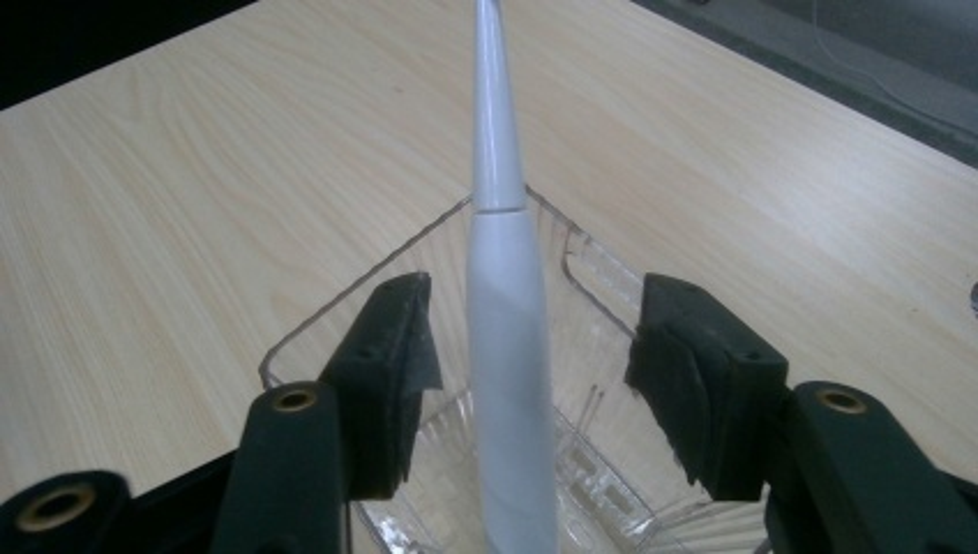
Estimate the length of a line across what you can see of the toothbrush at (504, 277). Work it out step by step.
True span ≈ 1.9 cm
Endpoints: (470, 279), (541, 275)
Span in the image = √((541 - 470)² + (279 - 275)²) = 71 px
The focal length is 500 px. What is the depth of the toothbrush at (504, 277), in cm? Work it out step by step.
Depth = focal length × true span / span in the image = 500 × 1.9 / 71 = 13.4 cm
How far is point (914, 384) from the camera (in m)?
0.233
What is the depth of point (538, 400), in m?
0.134
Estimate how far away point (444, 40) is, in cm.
39.1
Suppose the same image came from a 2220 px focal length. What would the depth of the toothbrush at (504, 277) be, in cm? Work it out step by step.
Depth = focal length × true span / span in the image = 2220 × 1.9 / 71 = 59.4 cm
